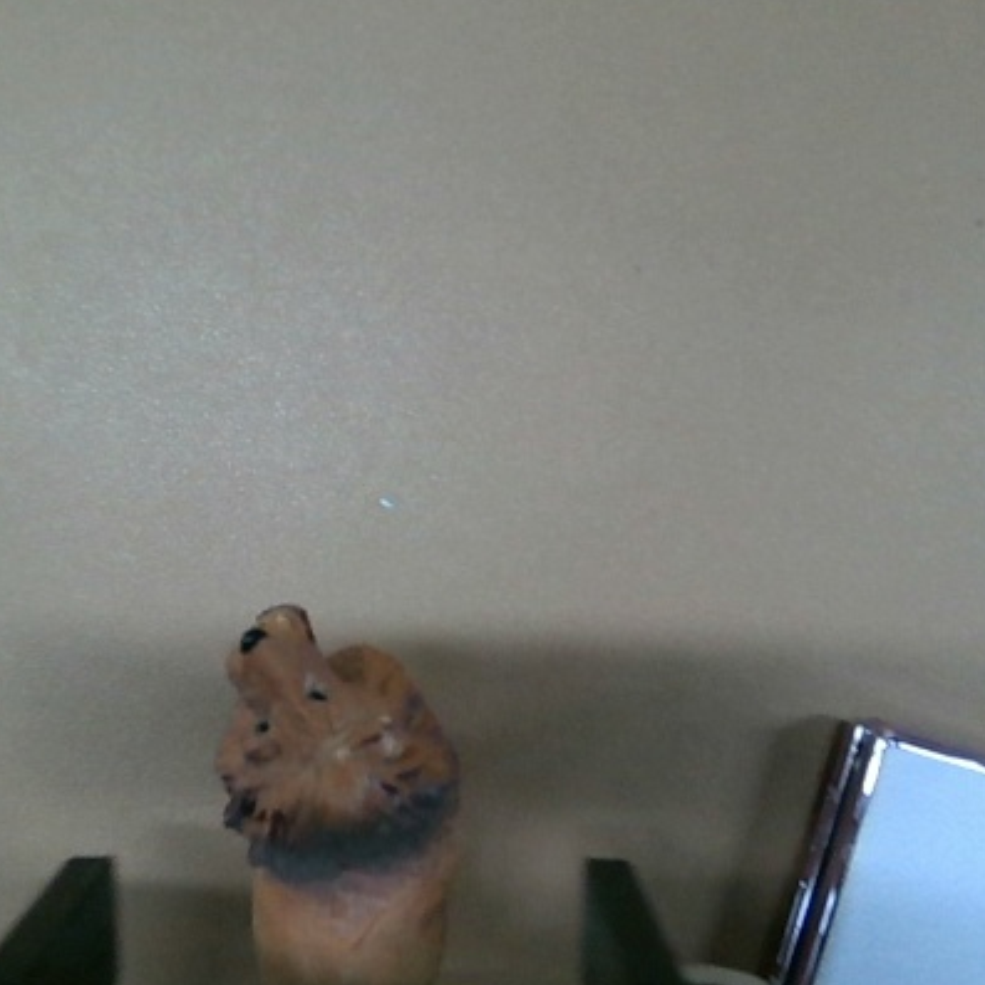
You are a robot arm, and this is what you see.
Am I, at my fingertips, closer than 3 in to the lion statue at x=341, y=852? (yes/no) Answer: yes
